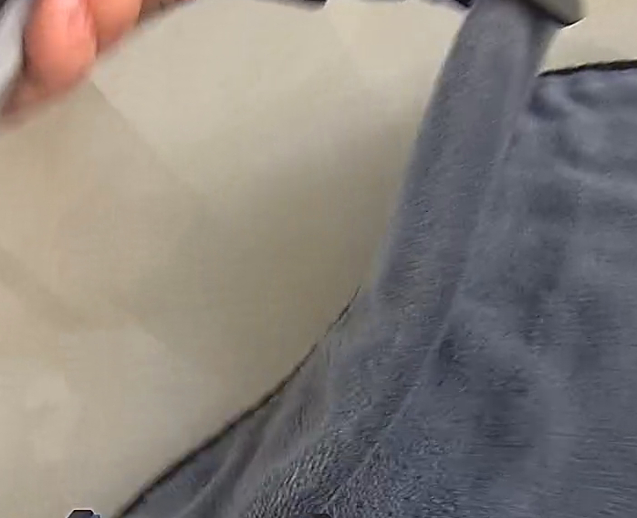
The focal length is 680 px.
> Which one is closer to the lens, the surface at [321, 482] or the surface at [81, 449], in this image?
The surface at [321, 482]
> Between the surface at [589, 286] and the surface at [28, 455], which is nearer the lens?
The surface at [589, 286]
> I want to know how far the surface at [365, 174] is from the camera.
29.6 cm
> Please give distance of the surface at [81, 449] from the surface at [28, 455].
3.7 cm
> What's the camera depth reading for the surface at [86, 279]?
35.8 cm
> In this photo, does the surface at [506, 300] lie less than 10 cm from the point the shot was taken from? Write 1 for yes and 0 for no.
0
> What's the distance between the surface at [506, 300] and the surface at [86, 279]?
23.8 cm
